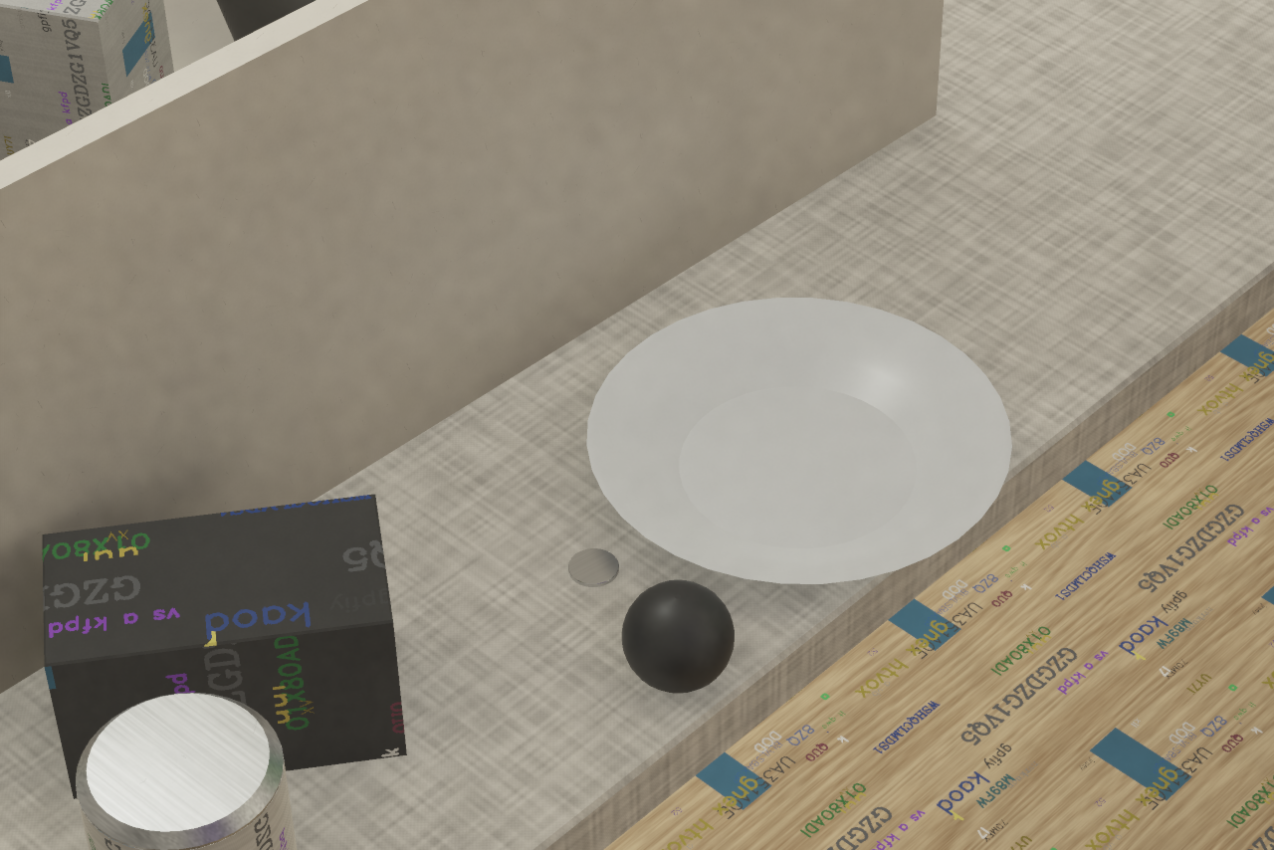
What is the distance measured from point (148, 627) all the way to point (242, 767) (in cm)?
13.0

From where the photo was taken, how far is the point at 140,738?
0.931 metres

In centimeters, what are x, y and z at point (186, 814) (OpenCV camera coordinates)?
(-14.1, 12.2, 90.7)

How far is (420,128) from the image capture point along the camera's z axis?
1.121 meters

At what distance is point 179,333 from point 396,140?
11.3cm

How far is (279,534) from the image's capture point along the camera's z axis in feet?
3.507

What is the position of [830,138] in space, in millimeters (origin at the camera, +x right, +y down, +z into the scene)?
(88, -131, 1324)

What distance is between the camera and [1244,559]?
232.1cm

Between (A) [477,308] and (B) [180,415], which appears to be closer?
(B) [180,415]

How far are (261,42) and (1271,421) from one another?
155.3 centimetres

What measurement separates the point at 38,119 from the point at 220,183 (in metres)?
0.120

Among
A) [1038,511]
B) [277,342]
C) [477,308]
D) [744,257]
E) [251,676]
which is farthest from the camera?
[1038,511]

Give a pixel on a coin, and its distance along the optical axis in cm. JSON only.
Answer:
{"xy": [593, 567], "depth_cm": 115.4}

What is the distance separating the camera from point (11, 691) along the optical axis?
111.2 cm

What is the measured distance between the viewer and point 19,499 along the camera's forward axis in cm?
106.6

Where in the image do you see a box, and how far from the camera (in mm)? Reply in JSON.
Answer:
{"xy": [230, 625], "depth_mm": 1035}

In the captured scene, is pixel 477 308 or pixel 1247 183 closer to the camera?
pixel 477 308

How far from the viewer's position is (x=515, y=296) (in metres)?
1.216

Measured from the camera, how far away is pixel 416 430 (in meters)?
1.214
